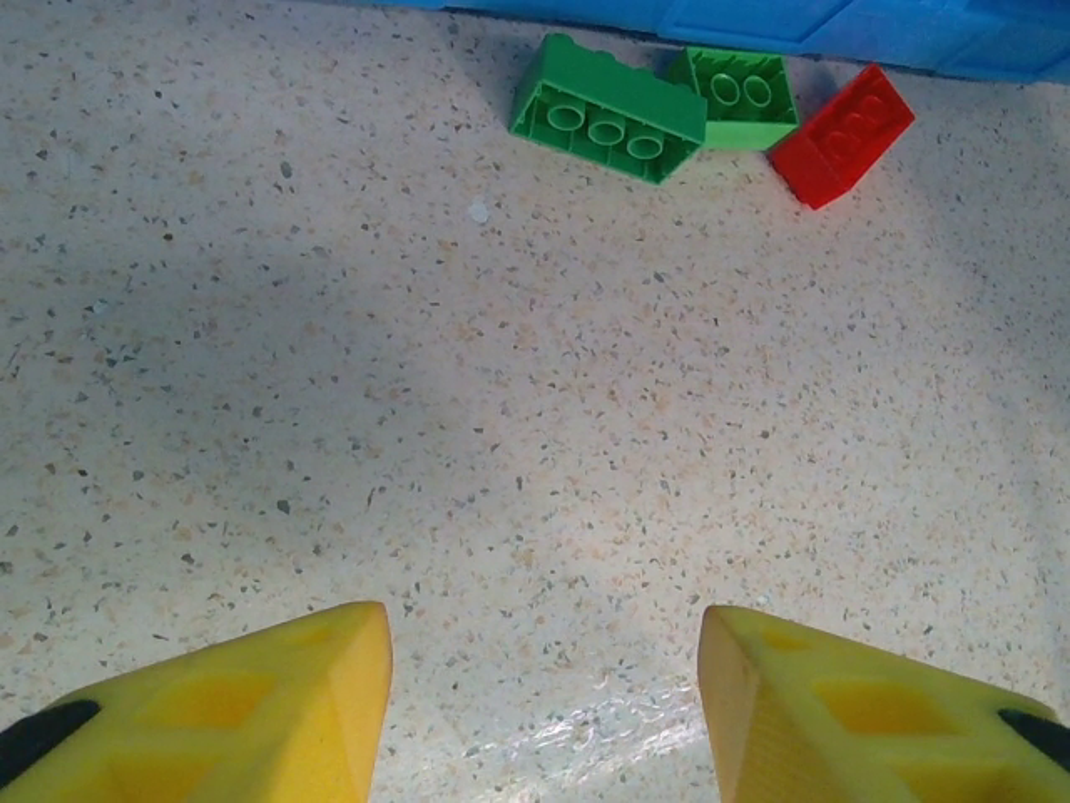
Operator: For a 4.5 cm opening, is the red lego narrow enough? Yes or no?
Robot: yes
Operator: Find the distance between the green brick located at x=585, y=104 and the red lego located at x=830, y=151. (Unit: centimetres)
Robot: Roughly 11.0 cm.
